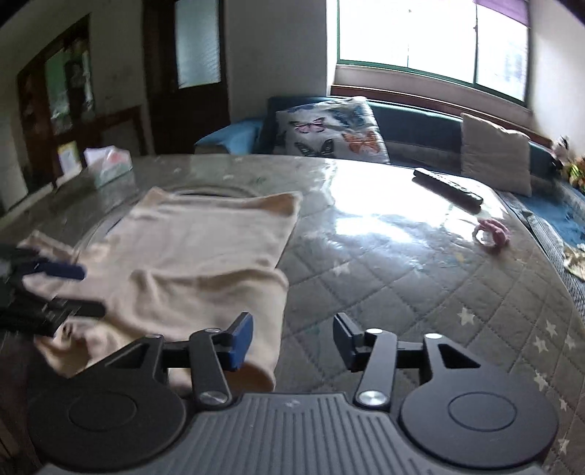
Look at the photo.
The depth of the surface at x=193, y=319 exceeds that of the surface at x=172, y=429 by 18.3 centimetres.
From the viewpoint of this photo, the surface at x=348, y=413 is 5.1 centimetres away.
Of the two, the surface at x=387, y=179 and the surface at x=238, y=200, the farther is the surface at x=387, y=179.
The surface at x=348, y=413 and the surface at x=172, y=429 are 3.8 centimetres apart.
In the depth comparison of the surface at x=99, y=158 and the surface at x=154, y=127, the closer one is the surface at x=99, y=158.
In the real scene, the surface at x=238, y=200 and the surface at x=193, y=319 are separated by 24.5 centimetres, point to point.
